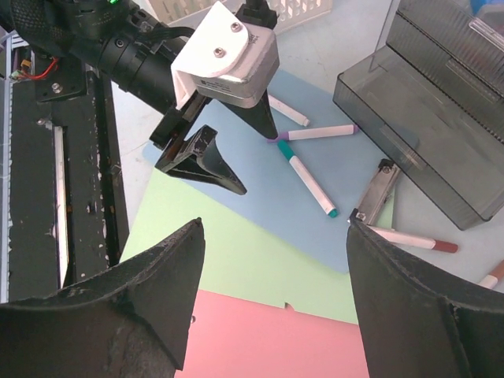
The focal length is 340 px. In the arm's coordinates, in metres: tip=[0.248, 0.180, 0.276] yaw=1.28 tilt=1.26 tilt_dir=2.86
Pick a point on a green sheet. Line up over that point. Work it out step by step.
Green sheet: at (257, 271)
Spot straight below the gripper: (279, 283)
Offset right in the picture ≈ -0.025 m
Offset up in the picture ≈ 0.013 m
Picture right, in the arm's axes = (cos(yaw), sin(yaw)) = (cos(1.28), sin(1.28)) = (0.287, 0.958)
Picture up, in the arm's axes = (-sin(yaw), cos(yaw)) = (-0.958, 0.287)
Move = offset right · picture right + offset up · picture up = -0.025 · (0.287, 0.958) + 0.013 · (-0.958, 0.287) = (-0.020, -0.020) m
New position = tip + move = (0.248, 0.180) + (-0.020, -0.020) = (0.228, 0.160) m
Distance to move = √((-0.020)² + (-0.020)²) = 0.028 m
Lined up already (within 0.02 m)? 0.028 ≥ 0.02, so no
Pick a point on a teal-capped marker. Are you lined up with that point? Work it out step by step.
Teal-capped marker: at (313, 187)
Spot straight below the gripper: (279, 283)
Offset right in the picture ≈ 0.042 m
Offset up in the picture ≈ 0.113 m
Picture right, in the arm's axes = (cos(yaw), sin(yaw)) = (cos(1.28), sin(1.28)) = (0.287, 0.958)
Picture up, in the arm's axes = (-sin(yaw), cos(yaw)) = (-0.958, 0.287)
Move = offset right · picture right + offset up · picture up = 0.042 · (0.287, 0.958) + 0.113 · (-0.958, 0.287) = (-0.096, 0.073) m
New position = tip + move = (0.248, 0.180) + (-0.096, 0.073) = (0.152, 0.253) m
Distance to move = √((-0.096)² + 0.073²) = 0.121 m
Lined up (within 0.02 m)? 0.121 ≥ 0.02, so no
